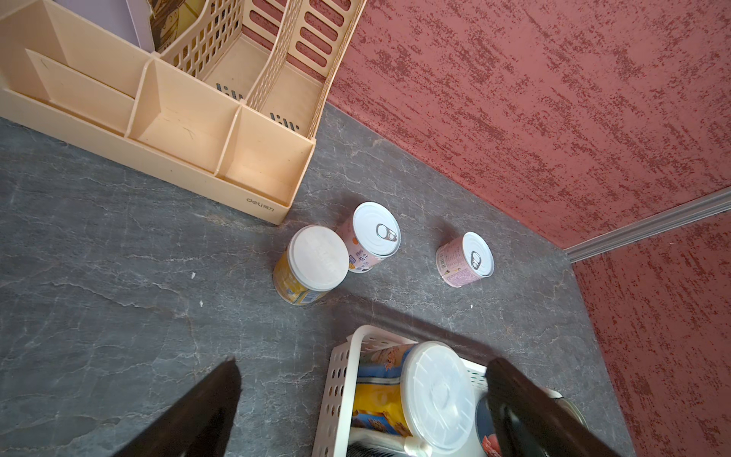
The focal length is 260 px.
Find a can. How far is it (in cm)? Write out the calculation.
Position in the image: (369, 232)
Edges: (353, 214), (382, 260)
Size in the image = √((382 − 353)² + (260 − 214)²) = 54 px
Actual size ≈ 6.6 cm
Distance from the camera = focal length × actual size / size in the image = 260 × 6.6 / 54 = 31.8 cm
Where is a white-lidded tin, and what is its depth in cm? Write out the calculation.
Position in the image: (465, 264)
Edges: (439, 273), (489, 248)
Size in the image = √((489 − 439)² + (273 − 248)²) = 56 px
Actual size ≈ 9.6 cm
Distance from the camera = focal length × actual size / size in the image = 260 × 9.6 / 56 = 44.6 cm
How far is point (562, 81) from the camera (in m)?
0.45
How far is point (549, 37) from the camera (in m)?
0.40
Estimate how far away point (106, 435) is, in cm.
19.3
